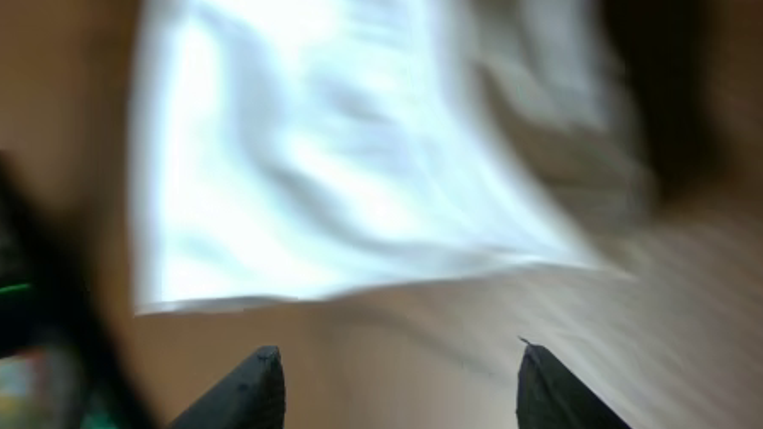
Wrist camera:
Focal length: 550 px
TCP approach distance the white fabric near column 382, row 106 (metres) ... 0.091
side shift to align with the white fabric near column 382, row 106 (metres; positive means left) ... 0.007
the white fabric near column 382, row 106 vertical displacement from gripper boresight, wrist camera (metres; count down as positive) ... -0.023
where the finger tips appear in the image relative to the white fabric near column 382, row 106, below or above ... below
